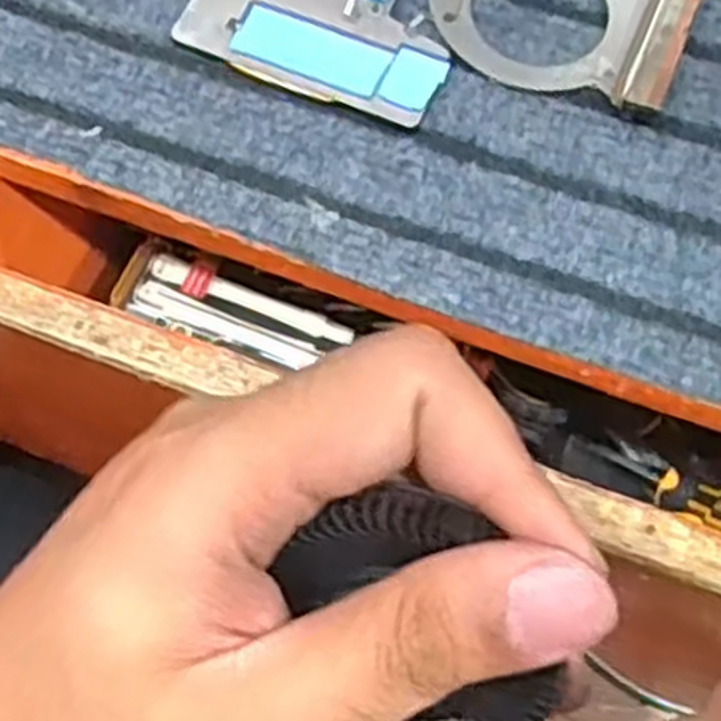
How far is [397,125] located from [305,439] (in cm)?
22.0

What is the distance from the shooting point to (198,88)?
1.234ft

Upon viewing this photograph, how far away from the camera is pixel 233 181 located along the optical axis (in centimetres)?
36.3

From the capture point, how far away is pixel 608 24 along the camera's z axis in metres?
0.389

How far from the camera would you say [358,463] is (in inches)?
6.91

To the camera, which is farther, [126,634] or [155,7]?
[155,7]

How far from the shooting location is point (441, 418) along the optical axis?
0.574 feet

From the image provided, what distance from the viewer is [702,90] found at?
1.253ft

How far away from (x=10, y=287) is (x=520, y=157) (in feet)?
0.580

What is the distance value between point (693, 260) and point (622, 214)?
0.089 feet

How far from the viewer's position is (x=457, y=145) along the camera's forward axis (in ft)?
1.212

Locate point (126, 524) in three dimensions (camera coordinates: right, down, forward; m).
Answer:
(-0.037, 0.025, 0.170)

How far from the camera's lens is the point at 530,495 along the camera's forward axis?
0.178 meters

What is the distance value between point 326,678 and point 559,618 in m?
0.037

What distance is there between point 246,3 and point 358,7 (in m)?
0.040

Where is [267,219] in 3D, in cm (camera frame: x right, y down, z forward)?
(-3.1, -4.7, 35.8)

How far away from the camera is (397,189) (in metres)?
0.363

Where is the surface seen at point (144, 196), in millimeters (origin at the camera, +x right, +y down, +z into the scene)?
(-73, -55, 360)

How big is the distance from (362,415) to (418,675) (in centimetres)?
4.1

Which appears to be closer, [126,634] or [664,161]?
[126,634]
